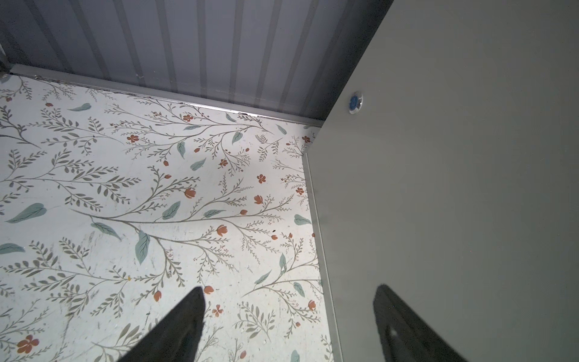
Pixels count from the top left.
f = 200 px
> Tell me the distance between the camera and the spot at pixel x=115, y=348. (Unit: millimetres) Reply in plain English.
About 213 millimetres.
> Between the spot at pixel x=316, y=207 and the spot at pixel x=440, y=186, what's closest to the camera? Reply in plain English.
The spot at pixel x=440, y=186 sits closer.
> Based on this photo, what's the distance between the spot at pixel x=115, y=348 and the spot at pixel x=316, y=207, in millimetres? Reply in plain English.
I get 294 millimetres.
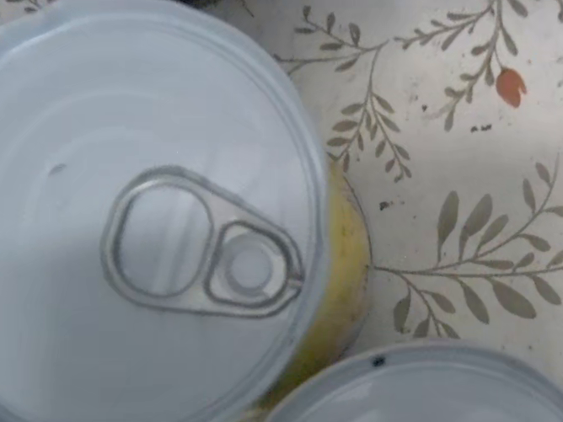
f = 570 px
> Tell me the distance between the camera and the spot at pixel x=234, y=207. (Unit: millimetres) Reply in plain English.
About 105 millimetres.
> Between the spot at pixel x=15, y=61 and the spot at pixel x=378, y=262, what's closest to the camera? Reply in plain English.
The spot at pixel x=15, y=61 sits closer.
> Based on this photo, what's the distance between the spot at pixel x=45, y=58 and the spot at pixel x=1, y=330, in millimetres? Reply in plain English.
I get 44 millimetres.
